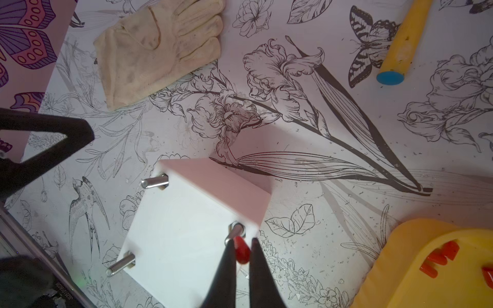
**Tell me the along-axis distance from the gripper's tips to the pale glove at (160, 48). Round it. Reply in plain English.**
The forward offset of the pale glove at (160, 48) from the gripper's fingertips along the tool axis is 26 centimeters.

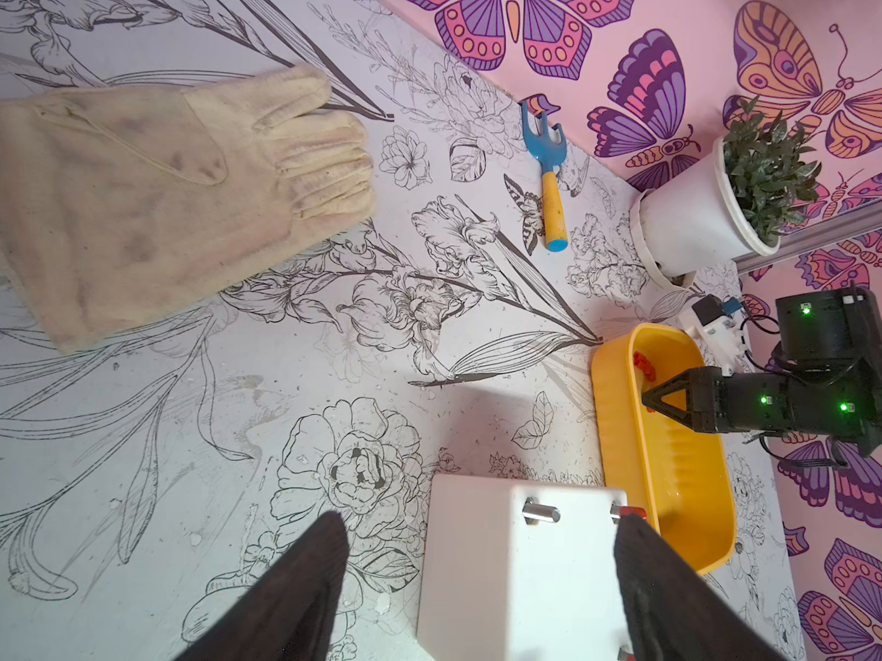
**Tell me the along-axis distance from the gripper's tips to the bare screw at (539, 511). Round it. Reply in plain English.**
The forward offset of the bare screw at (539, 511) from the gripper's fingertips along the tool axis is 8 centimeters.

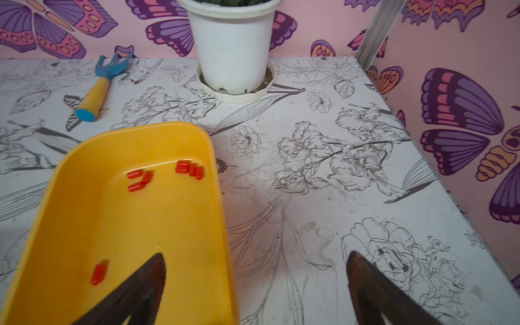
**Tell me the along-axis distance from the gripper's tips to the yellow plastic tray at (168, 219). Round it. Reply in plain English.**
The forward offset of the yellow plastic tray at (168, 219) from the gripper's fingertips along the tool axis is 11 centimeters.

